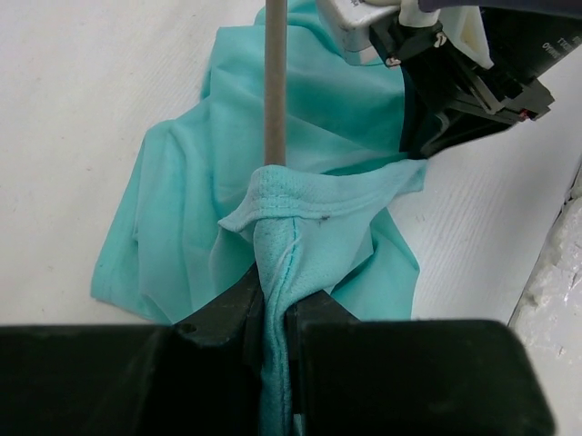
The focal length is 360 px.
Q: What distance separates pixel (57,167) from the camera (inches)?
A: 12.2 inches
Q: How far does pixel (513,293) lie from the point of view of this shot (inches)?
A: 11.0 inches
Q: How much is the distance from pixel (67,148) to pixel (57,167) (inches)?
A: 0.7 inches
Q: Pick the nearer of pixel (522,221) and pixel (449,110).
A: pixel (449,110)
